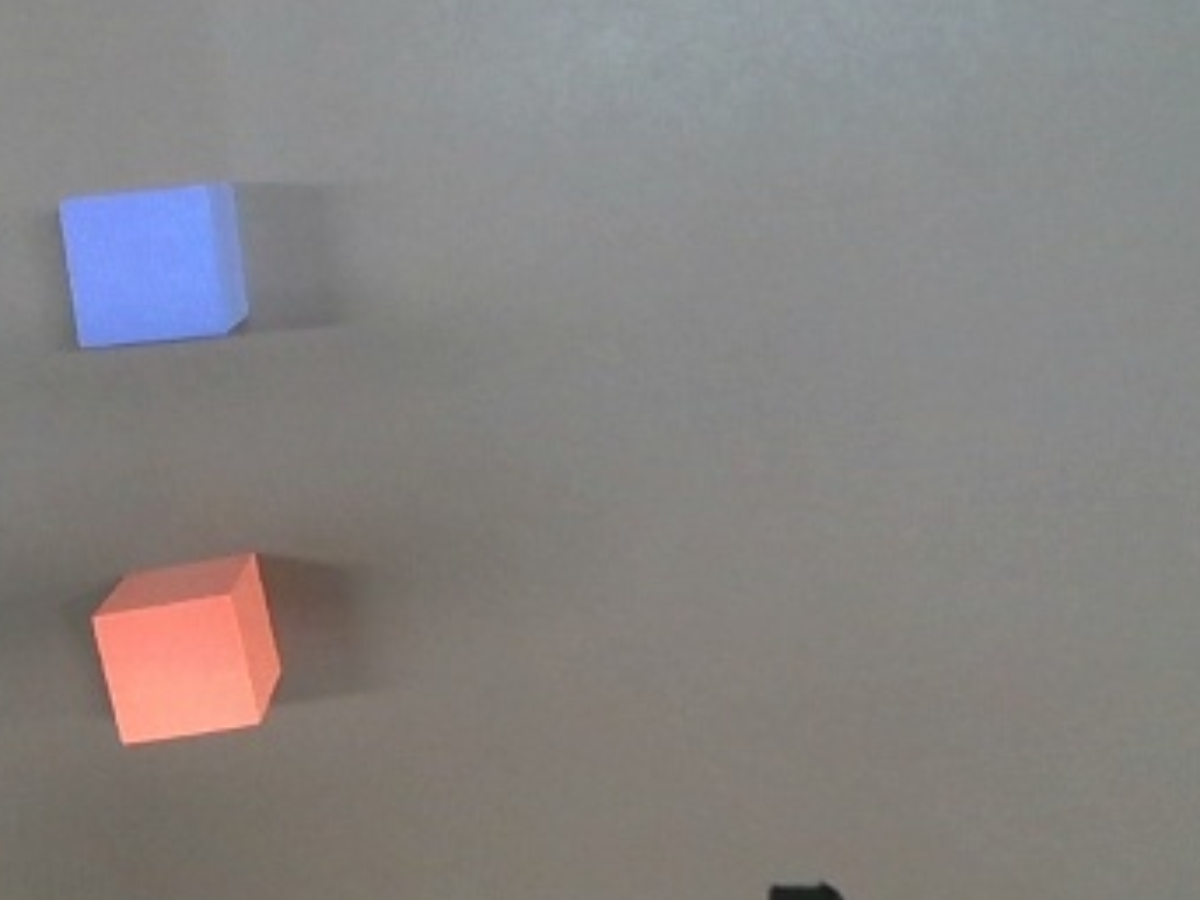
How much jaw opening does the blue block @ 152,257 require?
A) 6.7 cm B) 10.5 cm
A)
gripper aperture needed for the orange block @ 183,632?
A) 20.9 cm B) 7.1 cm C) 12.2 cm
B)
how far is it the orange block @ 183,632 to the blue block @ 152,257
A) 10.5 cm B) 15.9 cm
B)
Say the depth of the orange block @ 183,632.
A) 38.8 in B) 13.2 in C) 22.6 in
C)
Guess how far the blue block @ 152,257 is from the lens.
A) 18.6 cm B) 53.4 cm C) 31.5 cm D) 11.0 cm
B)
